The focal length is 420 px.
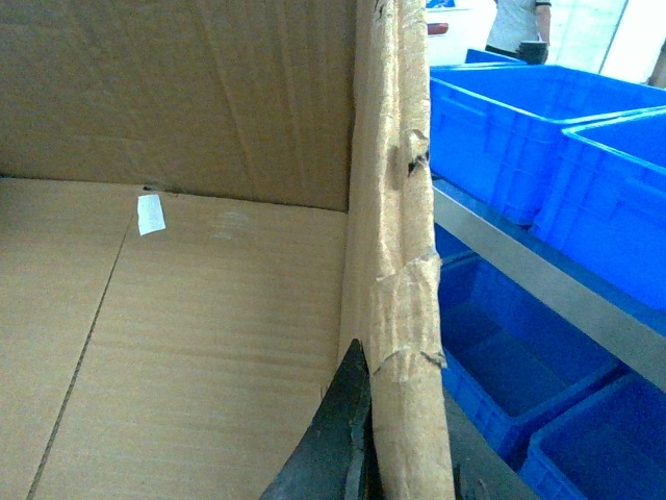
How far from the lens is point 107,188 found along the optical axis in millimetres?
304

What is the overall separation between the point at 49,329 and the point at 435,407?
0.888 ft

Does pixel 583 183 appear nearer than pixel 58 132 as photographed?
No

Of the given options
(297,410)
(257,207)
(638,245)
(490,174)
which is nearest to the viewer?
(297,410)

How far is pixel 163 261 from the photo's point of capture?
0.915ft

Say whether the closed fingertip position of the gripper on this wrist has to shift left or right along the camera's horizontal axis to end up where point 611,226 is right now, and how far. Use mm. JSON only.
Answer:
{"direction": "right", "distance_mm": 335}

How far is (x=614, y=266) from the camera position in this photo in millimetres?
539

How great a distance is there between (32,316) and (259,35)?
218 mm

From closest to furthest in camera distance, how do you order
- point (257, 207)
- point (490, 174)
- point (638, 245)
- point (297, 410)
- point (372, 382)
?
point (372, 382) < point (297, 410) < point (257, 207) < point (638, 245) < point (490, 174)

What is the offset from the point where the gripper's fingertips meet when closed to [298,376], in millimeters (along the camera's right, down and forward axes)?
(-33, 47, 141)

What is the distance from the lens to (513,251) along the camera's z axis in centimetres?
64.5

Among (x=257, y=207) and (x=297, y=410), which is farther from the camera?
(x=257, y=207)

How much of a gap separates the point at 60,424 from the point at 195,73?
0.200 metres

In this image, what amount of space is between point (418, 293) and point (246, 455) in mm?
190

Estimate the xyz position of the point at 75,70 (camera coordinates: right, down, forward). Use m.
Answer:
(-0.135, -0.096, 0.213)

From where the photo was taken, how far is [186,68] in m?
0.204

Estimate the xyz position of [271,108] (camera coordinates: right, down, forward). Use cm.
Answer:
(-3.6, -7.9, 22.2)

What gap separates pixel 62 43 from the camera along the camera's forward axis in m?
0.199

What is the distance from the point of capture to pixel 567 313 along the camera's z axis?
1.894 feet

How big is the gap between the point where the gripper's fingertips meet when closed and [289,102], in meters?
0.159

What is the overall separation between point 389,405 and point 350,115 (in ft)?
0.599

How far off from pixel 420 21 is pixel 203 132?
0.552ft

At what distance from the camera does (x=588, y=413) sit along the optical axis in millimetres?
801

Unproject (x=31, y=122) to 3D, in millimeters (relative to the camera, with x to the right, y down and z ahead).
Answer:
(-187, -82, 254)

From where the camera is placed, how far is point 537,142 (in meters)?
0.596

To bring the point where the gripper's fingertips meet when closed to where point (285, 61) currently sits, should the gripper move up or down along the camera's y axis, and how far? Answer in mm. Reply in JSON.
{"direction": "up", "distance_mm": 115}

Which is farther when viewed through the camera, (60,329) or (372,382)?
(60,329)
